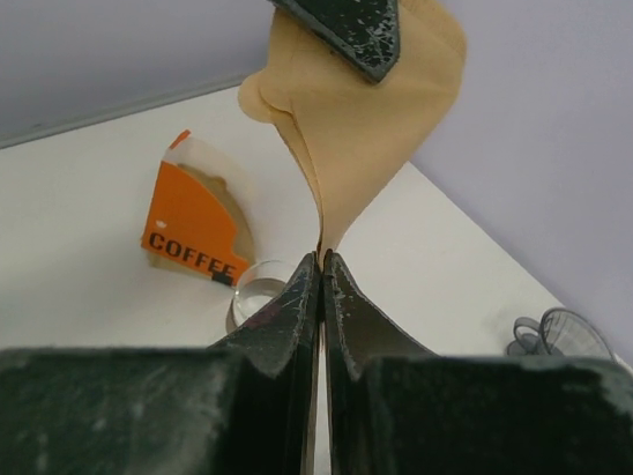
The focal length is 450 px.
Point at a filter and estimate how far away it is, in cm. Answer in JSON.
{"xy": [358, 117], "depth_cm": 14.3}
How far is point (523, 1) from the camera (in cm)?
58.6
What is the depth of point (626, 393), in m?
0.032
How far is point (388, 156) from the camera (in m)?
0.149
